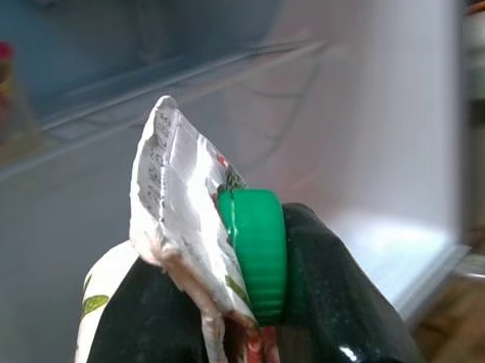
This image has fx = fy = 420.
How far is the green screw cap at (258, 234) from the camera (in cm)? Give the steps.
Physical span ≈ 2.3 cm
Edges: (243, 189), (283, 305)
Apparent span = √((283 − 243)² + (305 − 189)²) = 123 px
Depth = focal length × physical span / apparent span = 420 × 2.3 / 123 = 7.9 cm
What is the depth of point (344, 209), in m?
0.437
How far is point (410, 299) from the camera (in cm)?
33.7
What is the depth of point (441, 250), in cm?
37.0
